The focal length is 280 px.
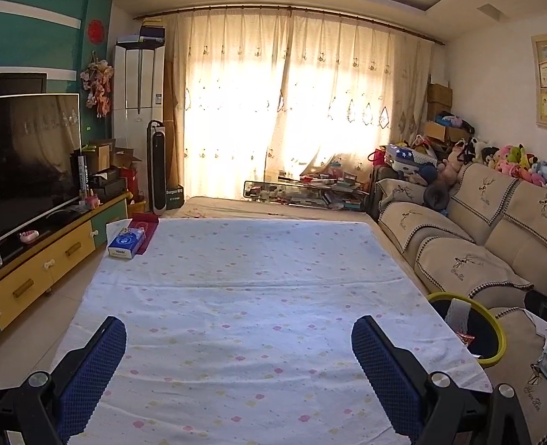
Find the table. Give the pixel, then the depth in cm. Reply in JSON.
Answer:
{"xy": [238, 272], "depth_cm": 49.4}

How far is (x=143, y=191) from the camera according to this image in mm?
2511

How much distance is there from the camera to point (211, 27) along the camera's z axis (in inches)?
98.03

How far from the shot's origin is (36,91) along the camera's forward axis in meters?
1.239

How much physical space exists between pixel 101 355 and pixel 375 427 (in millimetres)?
285

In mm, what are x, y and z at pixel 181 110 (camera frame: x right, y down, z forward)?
(-976, -1260, 2818)

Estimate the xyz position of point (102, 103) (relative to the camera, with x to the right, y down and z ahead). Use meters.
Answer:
(-1.499, -1.133, 2.035)

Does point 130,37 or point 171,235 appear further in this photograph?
point 130,37

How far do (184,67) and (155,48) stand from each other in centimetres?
47.6

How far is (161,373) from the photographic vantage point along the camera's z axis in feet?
0.868

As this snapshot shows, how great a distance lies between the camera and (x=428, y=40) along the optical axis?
2383 mm

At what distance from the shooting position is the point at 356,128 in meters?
2.889

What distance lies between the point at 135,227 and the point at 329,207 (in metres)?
2.358

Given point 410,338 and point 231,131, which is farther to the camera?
point 231,131

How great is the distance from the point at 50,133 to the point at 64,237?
2.541 ft

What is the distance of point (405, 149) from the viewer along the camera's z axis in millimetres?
2376

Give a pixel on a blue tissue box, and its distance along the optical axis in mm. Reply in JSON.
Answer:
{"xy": [126, 243], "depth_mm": 493}

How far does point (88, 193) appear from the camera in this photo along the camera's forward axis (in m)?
1.776

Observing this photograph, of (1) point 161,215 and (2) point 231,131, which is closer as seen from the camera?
(1) point 161,215
